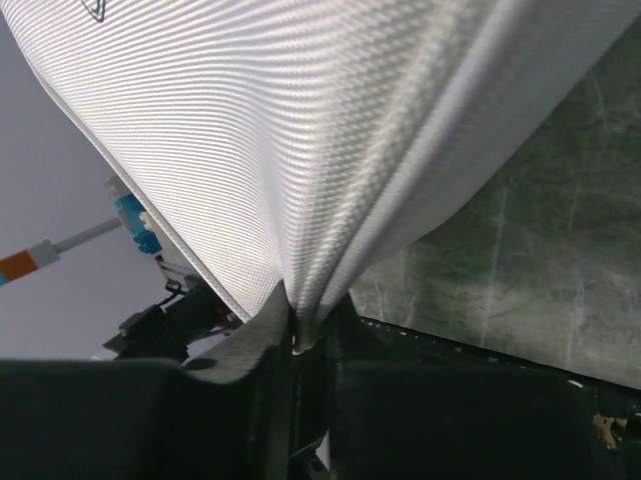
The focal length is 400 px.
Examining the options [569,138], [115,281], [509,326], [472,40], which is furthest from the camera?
[115,281]

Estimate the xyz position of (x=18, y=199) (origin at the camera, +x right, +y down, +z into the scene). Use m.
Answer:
(-0.534, -0.066, 0.670)

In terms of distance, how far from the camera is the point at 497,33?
0.215 ft

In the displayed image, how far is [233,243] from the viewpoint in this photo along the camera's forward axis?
6.98 inches

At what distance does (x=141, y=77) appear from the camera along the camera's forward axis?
6.10 inches

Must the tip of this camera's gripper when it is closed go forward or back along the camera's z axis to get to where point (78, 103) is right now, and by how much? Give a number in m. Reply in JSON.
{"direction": "forward", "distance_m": 0.062}

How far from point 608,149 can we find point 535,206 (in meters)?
0.031

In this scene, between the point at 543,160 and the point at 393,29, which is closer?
the point at 393,29

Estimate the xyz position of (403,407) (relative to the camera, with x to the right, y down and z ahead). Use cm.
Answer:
(0.6, 1.3, 3.1)

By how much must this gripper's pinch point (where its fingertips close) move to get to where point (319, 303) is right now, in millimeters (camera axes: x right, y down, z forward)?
(3, 1, -33)

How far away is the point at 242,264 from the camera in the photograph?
7.19 inches

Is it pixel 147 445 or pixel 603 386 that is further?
pixel 603 386

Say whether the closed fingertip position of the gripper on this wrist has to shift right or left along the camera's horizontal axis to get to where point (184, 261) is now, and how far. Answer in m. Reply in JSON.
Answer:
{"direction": "left", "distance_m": 0.226}

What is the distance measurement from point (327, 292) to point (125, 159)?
155mm

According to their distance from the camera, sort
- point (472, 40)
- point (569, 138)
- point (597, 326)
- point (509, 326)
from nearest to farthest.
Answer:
point (472, 40) < point (569, 138) < point (597, 326) < point (509, 326)

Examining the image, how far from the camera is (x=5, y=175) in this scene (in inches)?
25.98

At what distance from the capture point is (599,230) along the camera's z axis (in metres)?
0.129

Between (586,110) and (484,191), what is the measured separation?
46 millimetres

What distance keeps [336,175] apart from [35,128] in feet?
2.636

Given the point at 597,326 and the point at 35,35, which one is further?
the point at 35,35

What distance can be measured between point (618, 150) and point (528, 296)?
0.231ft

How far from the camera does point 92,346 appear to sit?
0.741 m

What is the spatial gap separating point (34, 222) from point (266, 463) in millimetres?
798

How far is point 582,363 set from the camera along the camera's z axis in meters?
0.159

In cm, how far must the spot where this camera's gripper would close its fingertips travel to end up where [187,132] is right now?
7.9

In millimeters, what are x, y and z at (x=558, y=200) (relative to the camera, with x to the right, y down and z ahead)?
(79, -13, 134)

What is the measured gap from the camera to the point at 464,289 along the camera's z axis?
0.621 feet
